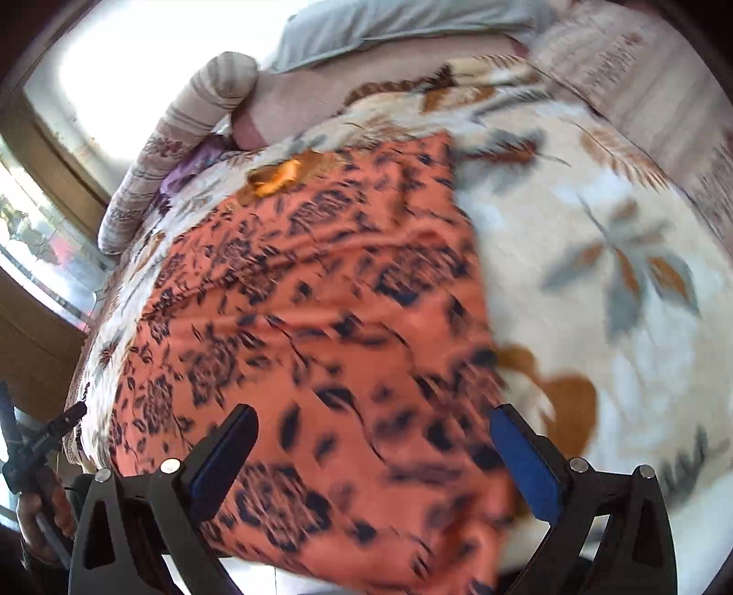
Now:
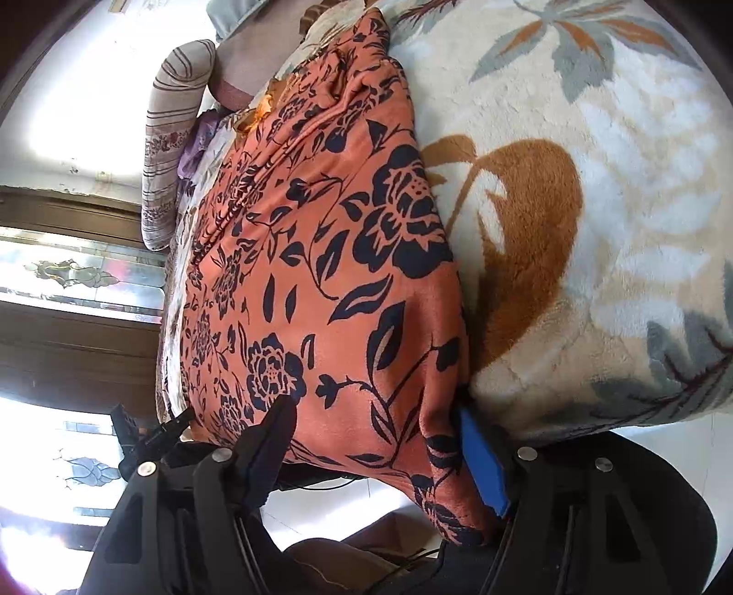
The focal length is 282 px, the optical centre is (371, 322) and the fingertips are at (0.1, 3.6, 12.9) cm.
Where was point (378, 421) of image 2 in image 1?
[419, 565]
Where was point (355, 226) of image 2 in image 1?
[429, 408]
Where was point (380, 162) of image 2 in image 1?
[458, 350]
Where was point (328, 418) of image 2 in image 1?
[356, 554]
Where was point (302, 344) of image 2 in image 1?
[335, 490]
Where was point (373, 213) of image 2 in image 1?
[449, 402]
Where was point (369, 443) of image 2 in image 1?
[399, 576]
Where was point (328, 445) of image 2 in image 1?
[343, 573]
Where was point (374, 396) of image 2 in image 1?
[424, 549]
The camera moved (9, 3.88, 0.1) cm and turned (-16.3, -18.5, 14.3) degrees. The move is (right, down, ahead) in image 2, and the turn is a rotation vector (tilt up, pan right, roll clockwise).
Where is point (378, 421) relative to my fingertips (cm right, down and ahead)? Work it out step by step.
Same point in image 1: (419, 565)
Lens distortion: too large to triangulate
Depth by eye ≈ 12.3 cm
Right of the camera ≈ 0.3 cm
Down from the camera ≈ 4.5 cm
From the fingertips = (right, down, depth) - fingertips = (0.3, 4.5, 12.3) - (0.1, 3.6, 12.9) = (0.2, 0.9, -0.6) cm
Would closing now pinch that exact spot? yes
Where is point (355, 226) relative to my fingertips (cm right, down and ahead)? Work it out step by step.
Same point in image 1: (429, 408)
Lens distortion: small
Corrected for the turn = (429, 408) rotated by (16.3, 18.5, -14.3) degrees = (542, 301)
Shift in x = 542 - 355 = 187 px
Pixels from centre = 542 - 371 = 171 px
Depth = (focal length × move right - pixels from centre × move ahead) / shift = (282 × 9 - 171 × 0.1) / 187 = (2538 - 17.1) / 187 = 2520.9 / 187 = 13.5 cm
Right of the camera ≈ -0.8 cm
Down from the camera ≈ -4.8 cm
From the fingertips = (right, down, depth) - fingertips = (-0.8, -4.8, 13.5) - (0.1, 3.6, 12.9) = (-0.9, -8.4, 0.6) cm
Would closing now pinch that exact spot? no
